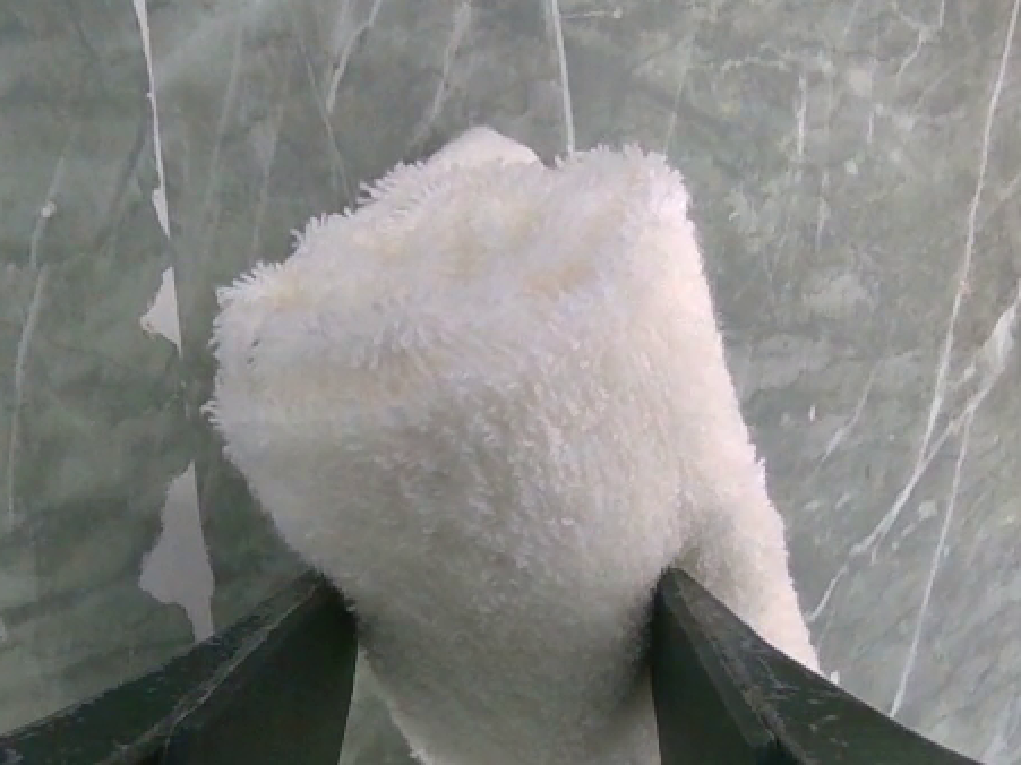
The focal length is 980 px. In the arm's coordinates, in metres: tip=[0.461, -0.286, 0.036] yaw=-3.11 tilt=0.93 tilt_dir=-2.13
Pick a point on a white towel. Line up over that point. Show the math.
White towel: at (478, 410)
Where the gripper would land: (498, 582)
Offset right in the image ≈ -0.020 m
Offset up in the image ≈ 0.030 m
Image right, in the arm's axes = (cos(yaw), sin(yaw)) = (cos(-3.11), sin(-3.11)) = (-1.000, -0.032)
Image up, in the arm's axes = (-sin(yaw), cos(yaw)) = (0.032, -1.000)
Move = offset right · image right + offset up · image up = -0.020 · (-1.000, -0.032) + 0.030 · (0.032, -1.000) = (0.021, -0.029) m
New position = tip + move = (0.461, -0.286) + (0.021, -0.029) = (0.482, -0.315) m
Length of the move = √(0.021² + (-0.029)²) = 0.036 m
Lined up already (within 0.02 m)? 0.036 ≥ 0.02, so no
